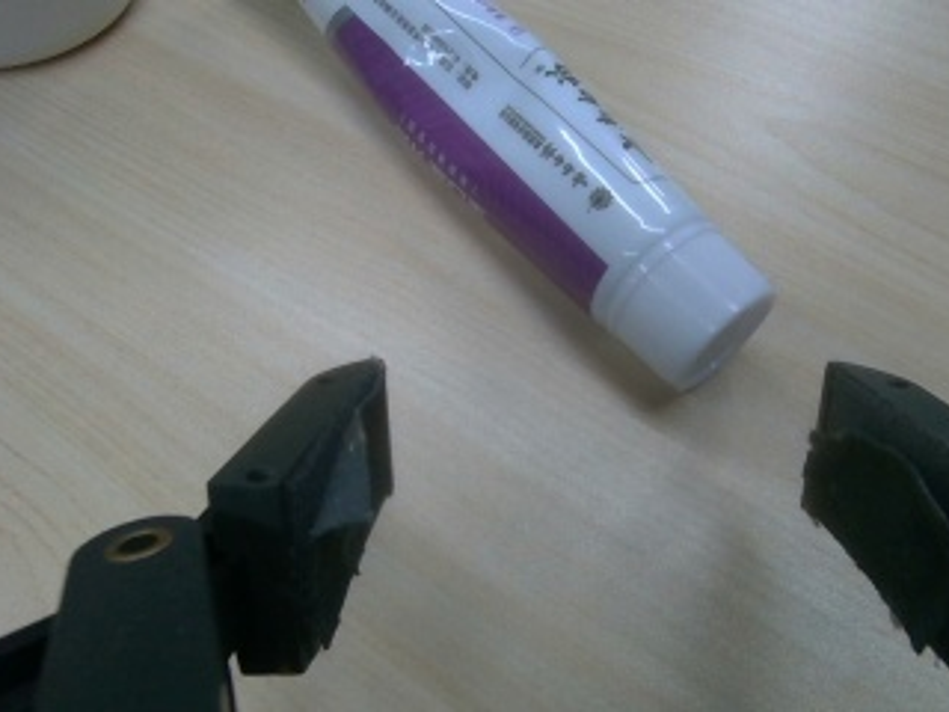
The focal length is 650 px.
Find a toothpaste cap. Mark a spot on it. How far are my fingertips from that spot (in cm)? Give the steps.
Where the fingertips would meet: pixel (592, 393), depth: about 11.2 cm
Toothpaste cap: pixel (692, 307), depth: about 11.6 cm
Ahead = object depth - fingertip depth = 11.6 - 11.2 = 0.4 cm
Right of the fingertips: about 1.8 cm
Down from the fingertips: about -1.5 cm
Distance = sqrt(ahead^2 + right^2 + down^2) = sqrt(0.4^2 + 1.8^2 + (-1.5)^2) = 2.4 cm
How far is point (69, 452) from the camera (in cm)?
13.2
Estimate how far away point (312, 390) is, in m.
0.083
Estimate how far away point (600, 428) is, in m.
0.134
